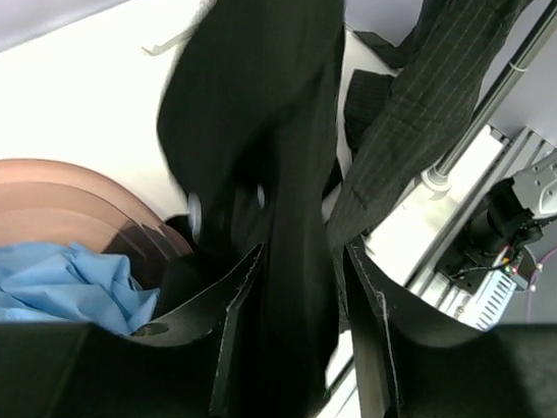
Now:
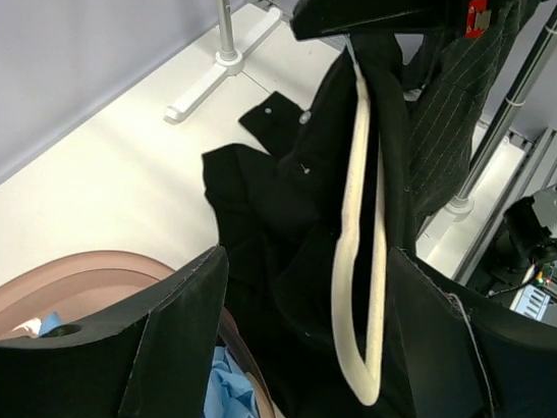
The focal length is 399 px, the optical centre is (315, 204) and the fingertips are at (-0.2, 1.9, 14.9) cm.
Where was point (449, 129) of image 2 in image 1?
[470, 57]
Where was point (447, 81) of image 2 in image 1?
out of view
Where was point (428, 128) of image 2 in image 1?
[447, 53]
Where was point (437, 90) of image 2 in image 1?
[466, 3]
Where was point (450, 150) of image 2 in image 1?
[465, 83]
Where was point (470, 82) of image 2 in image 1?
[502, 0]
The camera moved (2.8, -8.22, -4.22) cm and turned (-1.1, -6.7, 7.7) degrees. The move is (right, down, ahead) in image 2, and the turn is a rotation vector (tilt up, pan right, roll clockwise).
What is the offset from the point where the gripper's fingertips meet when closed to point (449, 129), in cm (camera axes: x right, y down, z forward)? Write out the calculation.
In image 1: (470, 57)
Lens distortion: small
Corrected for the turn = (470, 57) rotated by (1.1, 6.7, -7.7) degrees = (504, 16)
Shift in y = 16 − 129 = -113 px
Pixels from centre = 16 − 204 = -188 px
Depth = (focal length × move down − pixels from centre × move ahead) / shift = (399 × (-8.22) − (-188) × (-4.22)) / (-113) = (-3279.78 − 793.36) / (-113) = -4073.14 / (-113) = 36.0 cm
Right of the camera = (x − centre x) × depth / focal length = (449 − 315) × 36.0 / 399 = 12.1 cm
Down from the camera = (y − centre y) × depth / focal length = (129 − 204) × 36.0 / 399 = -6.8 cm
Offset = (right, down, depth) − fingertips = (12.1, -6.8, 36.0) − (-0.2, 1.9, 14.9) = (12.3, -8.7, 21.1) cm
Is that point where the fingertips would close? no
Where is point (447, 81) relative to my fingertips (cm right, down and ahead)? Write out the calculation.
In image 1: out of view, so can't triangulate
Estimated depth ≈ 32.4 cm
Right of the camera ≈ 10.9 cm
Down from the camera ≈ -10.1 cm
Offset = (right, down, depth) − fingertips = (10.9, -10.1, 32.4) − (-0.2, 1.9, 14.9) = (11.1, -12.0, 17.5) cm
Is that point where the fingertips would close? no
